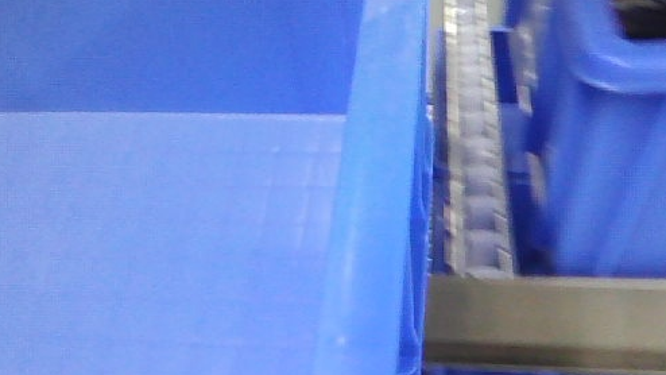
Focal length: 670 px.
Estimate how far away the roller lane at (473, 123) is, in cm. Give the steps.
Actual size ≈ 4.4 cm
Endpoints: (446, 123), (500, 123)
Size in pixels = 500 - 446 = 54 px
Distance = focal length × actual size / size in pixels = 670 × 4.4 / 54 = 54.6 cm
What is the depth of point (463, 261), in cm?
41.8
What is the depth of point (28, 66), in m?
0.361
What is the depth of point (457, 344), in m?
0.436
